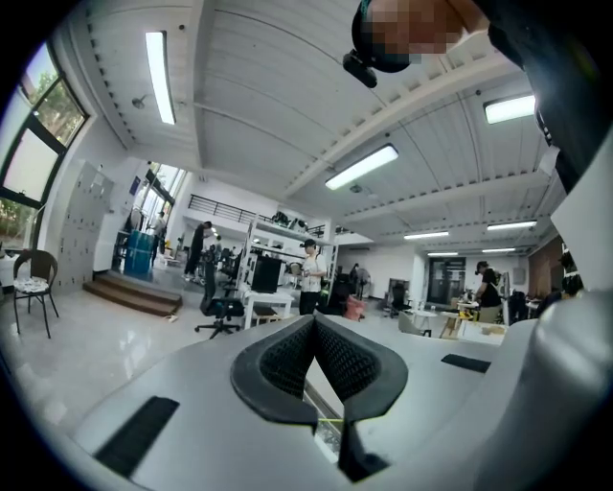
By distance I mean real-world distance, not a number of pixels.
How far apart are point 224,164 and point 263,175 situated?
0.823 m

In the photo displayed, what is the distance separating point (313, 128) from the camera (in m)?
1.542

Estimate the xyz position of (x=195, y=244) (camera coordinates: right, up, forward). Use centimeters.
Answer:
(-298.4, 3.8, 324.5)

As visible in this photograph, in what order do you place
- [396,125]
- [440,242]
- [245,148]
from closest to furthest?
[396,125]
[245,148]
[440,242]

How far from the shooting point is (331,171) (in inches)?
92.19

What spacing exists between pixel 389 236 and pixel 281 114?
4790 mm

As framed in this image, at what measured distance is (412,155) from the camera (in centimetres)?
159.0

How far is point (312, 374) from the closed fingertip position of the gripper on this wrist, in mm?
1842

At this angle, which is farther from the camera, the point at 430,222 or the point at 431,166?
the point at 430,222

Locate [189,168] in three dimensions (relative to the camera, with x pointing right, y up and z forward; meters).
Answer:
(-2.426, 1.562, 2.222)

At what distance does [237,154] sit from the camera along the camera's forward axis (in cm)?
213.7

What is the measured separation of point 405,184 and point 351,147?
138.3 cm

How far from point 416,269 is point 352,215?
3622mm

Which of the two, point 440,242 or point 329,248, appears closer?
point 329,248

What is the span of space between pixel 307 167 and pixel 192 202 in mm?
6589

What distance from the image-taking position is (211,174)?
8.189ft

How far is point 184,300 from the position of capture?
2222 mm

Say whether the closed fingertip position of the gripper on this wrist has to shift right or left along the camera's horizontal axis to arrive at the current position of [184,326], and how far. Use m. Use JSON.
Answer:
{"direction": "left", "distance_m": 1.744}

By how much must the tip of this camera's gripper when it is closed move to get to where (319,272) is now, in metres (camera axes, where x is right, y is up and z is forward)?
(0.152, -0.380, 2.153)

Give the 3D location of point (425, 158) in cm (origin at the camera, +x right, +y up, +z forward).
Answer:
(165.8, 123.9, 154.8)

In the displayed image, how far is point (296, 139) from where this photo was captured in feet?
5.793

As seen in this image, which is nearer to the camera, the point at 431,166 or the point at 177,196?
the point at 431,166

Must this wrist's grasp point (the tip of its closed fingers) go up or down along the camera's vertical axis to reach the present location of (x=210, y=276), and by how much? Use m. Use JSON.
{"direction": "down", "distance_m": 0.348}

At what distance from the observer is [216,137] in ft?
5.646

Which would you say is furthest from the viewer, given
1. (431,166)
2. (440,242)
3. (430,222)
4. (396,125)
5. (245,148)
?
(440,242)

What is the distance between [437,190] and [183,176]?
9.096 meters

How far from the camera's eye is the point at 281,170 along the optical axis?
2504mm
